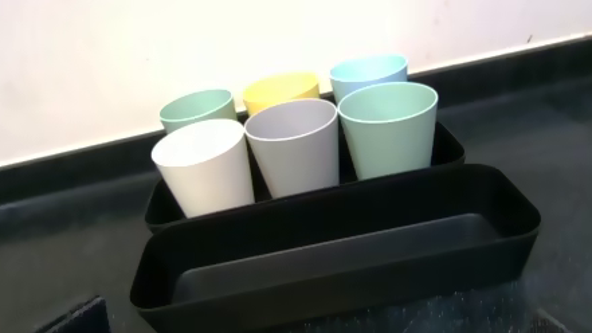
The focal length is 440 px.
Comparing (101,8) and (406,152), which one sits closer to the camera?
(406,152)

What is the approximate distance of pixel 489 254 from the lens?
0.918 ft

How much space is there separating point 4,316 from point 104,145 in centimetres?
25.1

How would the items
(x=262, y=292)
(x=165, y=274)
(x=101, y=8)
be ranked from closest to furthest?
(x=262, y=292)
(x=165, y=274)
(x=101, y=8)

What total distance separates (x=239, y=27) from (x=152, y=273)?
32.9cm

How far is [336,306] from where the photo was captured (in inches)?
11.53

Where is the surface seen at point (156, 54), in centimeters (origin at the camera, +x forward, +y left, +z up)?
(54.4, 17.2, 13.8)

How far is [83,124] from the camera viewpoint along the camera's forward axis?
572 millimetres

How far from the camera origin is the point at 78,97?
0.557 m

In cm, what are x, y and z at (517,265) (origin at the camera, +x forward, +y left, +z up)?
(28.7, -14.9, -6.6)

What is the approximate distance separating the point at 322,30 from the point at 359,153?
230 mm

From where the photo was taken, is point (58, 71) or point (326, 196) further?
point (58, 71)

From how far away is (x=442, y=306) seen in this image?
285 mm

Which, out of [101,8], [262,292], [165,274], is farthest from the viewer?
[101,8]

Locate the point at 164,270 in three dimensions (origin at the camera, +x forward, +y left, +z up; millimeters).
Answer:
(354, 109, -86)

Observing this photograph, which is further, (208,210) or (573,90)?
(573,90)

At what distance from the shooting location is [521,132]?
1.516 ft

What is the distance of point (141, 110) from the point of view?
57.2 centimetres

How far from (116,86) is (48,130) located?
0.113m

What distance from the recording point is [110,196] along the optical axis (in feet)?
1.715

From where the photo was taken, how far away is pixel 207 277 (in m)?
0.359

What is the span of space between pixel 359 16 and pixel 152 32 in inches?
9.93

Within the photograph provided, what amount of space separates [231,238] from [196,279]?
0.046 meters
